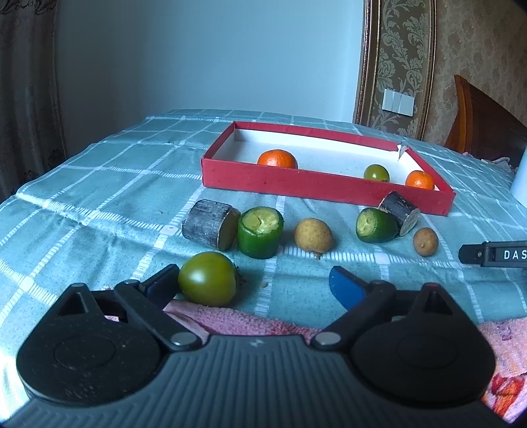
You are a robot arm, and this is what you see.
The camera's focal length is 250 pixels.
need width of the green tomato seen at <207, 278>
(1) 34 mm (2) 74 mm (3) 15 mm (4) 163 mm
(1)
